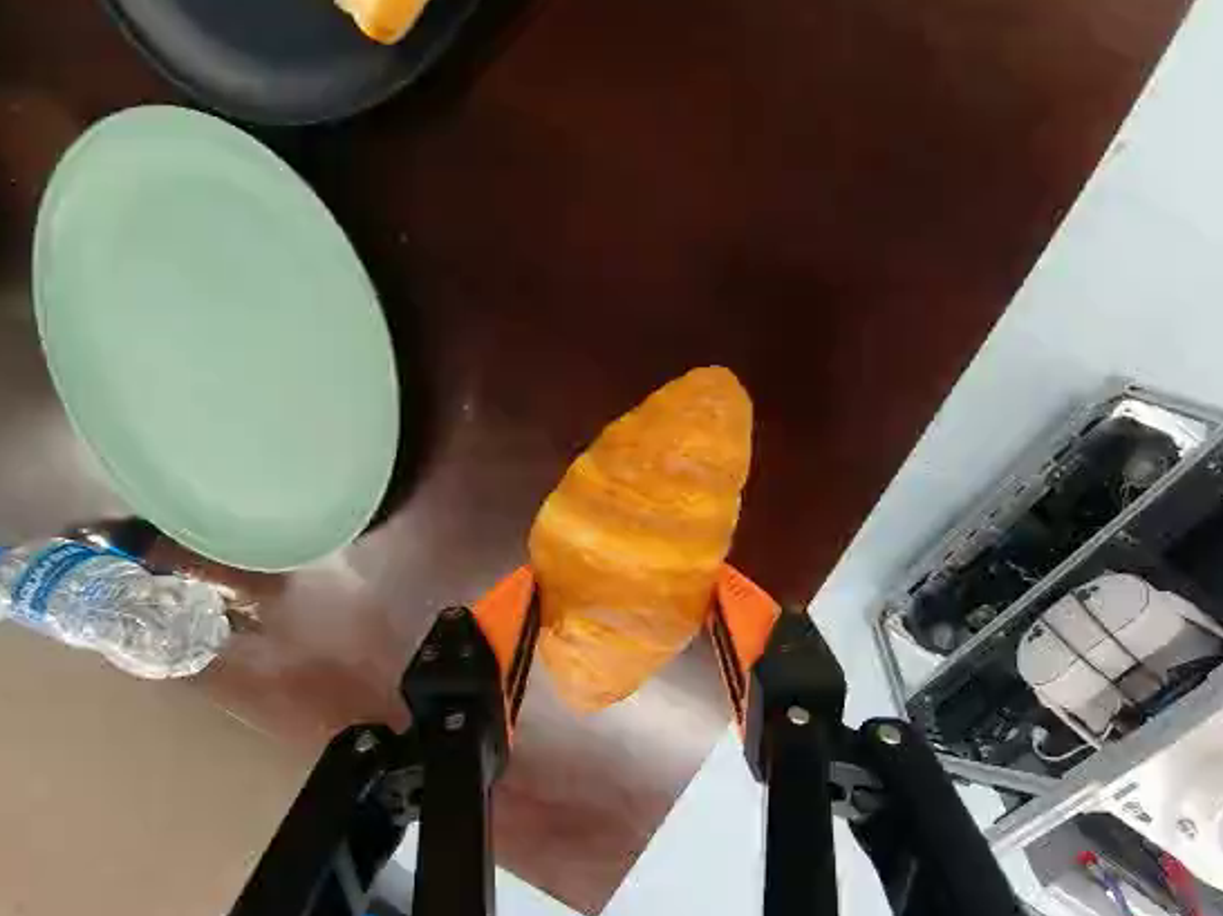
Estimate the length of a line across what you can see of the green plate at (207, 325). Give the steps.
Real size ~ 25.4 cm
Edges: (105, 120), (322, 554)
Size in pixels = sqrt((322 - 105)**2 + (554 - 120)**2) = 485 px
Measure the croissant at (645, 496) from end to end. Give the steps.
Real size ~ 12.4 cm
Edges: (570, 701), (692, 369)
Size in pixels = sqrt((692 - 570)**2 + (701 - 369)**2) = 354 px
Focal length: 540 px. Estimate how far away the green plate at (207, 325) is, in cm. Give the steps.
Distance = focal length * real size / size in pixels = 540 * 25.4 / 485 = 28.3 cm
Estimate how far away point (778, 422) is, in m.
0.248
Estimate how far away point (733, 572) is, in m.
0.180
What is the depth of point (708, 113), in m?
0.215
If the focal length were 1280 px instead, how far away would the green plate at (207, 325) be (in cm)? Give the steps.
Distance = focal length * real size / size in pixels = 1280 * 25.4 / 485 = 67.0 cm
